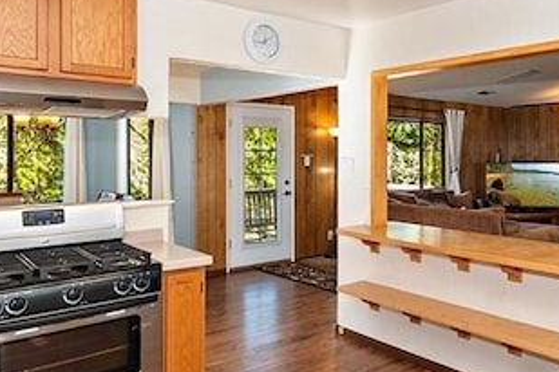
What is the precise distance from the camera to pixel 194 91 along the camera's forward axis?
6586 millimetres

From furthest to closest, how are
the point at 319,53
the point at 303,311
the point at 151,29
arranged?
the point at 303,311 → the point at 319,53 → the point at 151,29

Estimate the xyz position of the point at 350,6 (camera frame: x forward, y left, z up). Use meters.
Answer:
(3.47, -0.48, 1.20)

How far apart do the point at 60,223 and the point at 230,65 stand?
4.61 feet

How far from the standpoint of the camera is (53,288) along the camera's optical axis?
2420 millimetres

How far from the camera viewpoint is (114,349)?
2613 mm

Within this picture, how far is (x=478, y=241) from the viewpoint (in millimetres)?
3343

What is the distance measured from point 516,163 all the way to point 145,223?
767 centimetres

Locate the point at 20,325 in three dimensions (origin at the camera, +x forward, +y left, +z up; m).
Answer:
(2.38, 1.00, -0.55)

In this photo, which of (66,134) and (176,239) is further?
(176,239)

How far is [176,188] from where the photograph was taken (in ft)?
21.7

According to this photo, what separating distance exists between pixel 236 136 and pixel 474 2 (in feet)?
13.6

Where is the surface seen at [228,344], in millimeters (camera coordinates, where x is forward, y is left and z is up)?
(4271, 350, -1195)

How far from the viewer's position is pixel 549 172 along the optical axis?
859 centimetres

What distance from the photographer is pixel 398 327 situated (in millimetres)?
3805

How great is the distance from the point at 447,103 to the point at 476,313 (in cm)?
630

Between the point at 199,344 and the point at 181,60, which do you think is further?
the point at 181,60

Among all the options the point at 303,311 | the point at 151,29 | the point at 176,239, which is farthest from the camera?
the point at 176,239

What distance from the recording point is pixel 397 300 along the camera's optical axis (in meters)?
3.56

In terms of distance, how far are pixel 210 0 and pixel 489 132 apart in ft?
24.3

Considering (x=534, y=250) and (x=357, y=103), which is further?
(x=357, y=103)

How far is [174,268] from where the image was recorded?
2.75 meters

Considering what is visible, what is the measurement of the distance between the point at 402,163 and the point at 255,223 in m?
2.83
